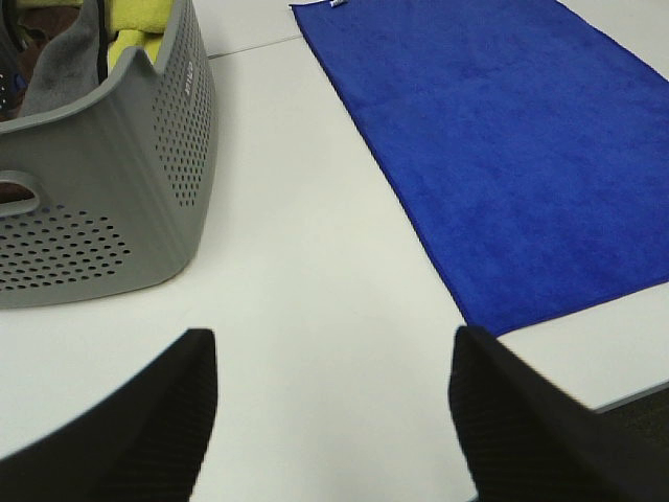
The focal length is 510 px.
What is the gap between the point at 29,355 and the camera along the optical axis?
1.380 ft

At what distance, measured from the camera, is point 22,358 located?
41.9cm

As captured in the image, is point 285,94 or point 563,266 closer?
point 563,266

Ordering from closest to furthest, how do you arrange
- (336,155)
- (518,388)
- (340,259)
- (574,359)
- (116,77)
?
(518,388), (116,77), (574,359), (340,259), (336,155)

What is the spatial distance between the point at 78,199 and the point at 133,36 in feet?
0.666

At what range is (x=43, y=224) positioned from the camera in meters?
0.361

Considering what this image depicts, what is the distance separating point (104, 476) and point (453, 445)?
0.323 meters

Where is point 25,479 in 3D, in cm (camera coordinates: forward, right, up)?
(6.3, -3.7, -3.0)

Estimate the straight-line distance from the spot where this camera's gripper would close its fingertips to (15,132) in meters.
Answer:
0.267

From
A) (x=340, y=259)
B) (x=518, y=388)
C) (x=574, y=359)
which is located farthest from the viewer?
(x=340, y=259)

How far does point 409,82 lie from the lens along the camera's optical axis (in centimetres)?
60.7

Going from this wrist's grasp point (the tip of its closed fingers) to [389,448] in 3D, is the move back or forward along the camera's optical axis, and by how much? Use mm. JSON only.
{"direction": "forward", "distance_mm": 228}

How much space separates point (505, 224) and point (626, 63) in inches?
11.41

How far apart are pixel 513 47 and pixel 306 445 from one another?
517mm

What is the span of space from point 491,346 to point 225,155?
0.487 metres

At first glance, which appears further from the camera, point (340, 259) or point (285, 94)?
point (285, 94)

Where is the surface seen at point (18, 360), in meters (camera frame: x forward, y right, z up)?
(0.418, -0.252, -0.106)

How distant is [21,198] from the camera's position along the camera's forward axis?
1.126 feet

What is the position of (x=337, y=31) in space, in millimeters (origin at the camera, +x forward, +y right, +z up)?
(693, 6, 262)

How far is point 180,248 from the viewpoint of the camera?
1.430 ft

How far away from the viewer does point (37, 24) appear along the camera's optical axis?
0.537m

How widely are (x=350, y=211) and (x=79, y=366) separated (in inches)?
10.28

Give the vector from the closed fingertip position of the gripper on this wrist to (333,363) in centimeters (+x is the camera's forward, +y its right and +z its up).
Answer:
(27.1, 0.1, -7.1)

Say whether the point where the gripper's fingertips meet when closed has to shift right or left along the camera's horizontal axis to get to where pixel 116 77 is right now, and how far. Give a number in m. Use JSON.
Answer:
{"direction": "left", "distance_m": 0.132}

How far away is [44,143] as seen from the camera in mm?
309

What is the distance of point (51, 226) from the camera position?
36.4 cm

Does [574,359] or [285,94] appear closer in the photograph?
[574,359]
